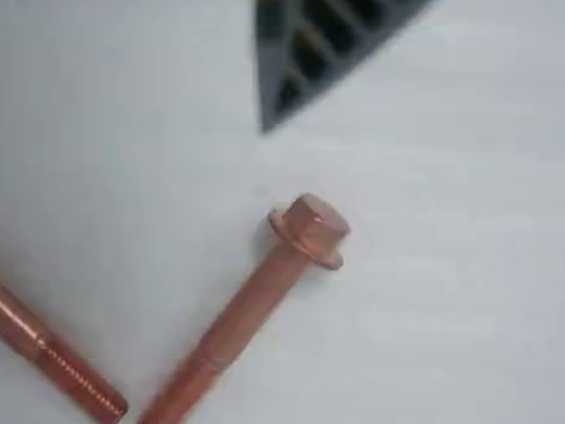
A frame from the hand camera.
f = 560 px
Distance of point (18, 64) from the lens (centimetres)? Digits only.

20.1

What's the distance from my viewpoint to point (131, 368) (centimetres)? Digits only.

20.9

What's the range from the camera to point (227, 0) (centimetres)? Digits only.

21.1

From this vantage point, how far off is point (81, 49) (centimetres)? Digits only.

20.5

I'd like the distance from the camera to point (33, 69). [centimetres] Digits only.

20.2

